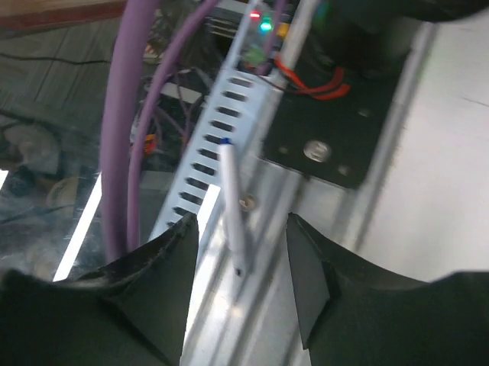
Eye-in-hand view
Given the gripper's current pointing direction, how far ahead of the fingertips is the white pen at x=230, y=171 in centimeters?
4.7 cm.
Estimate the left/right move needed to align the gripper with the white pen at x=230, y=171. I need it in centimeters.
Left: 0.9 cm.
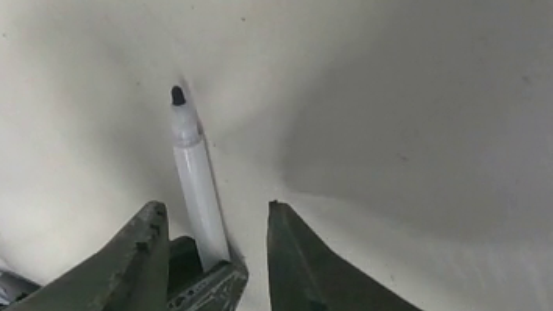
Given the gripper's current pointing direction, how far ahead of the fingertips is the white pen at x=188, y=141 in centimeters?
2.8 cm.
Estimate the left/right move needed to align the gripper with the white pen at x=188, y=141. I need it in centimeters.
Left: 0.9 cm.
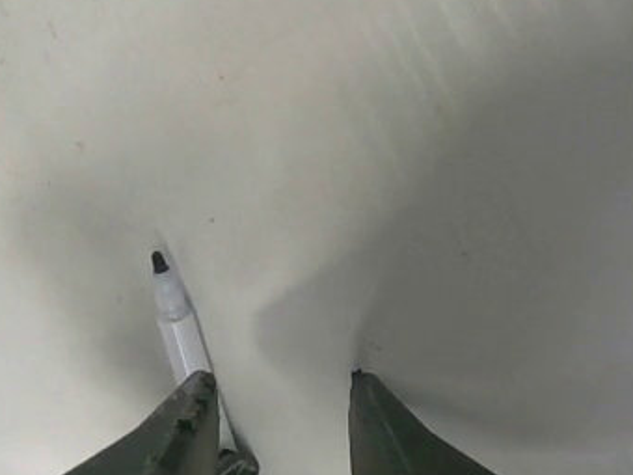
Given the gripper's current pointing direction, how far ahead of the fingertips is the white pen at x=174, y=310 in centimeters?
3.2 cm.
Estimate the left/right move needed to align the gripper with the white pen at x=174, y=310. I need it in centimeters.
Left: 2.8 cm.
